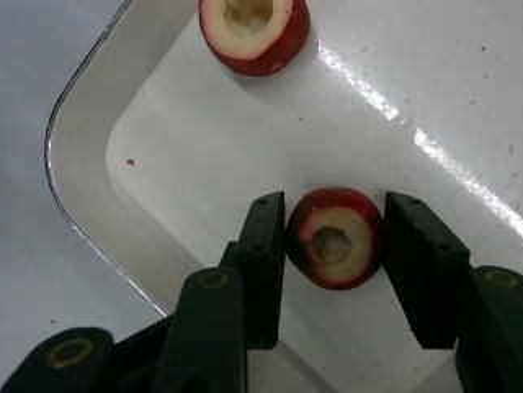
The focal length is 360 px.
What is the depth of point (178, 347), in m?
0.043
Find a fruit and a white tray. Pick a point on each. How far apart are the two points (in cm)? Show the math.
Fruit: at (255, 30), depth: about 9.4 cm
White tray: at (463, 102), depth: about 10.4 cm
Difference across the image: about 6.2 cm
Depth difference = 10.4 - 9.4 = 1.0 cm
Total distance = sqrt(difference across the image^2 + depth difference^2) = sqrt(6.2^2 + 1.0^2) = 6.3 cm
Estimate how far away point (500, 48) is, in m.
0.101
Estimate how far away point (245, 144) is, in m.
0.115
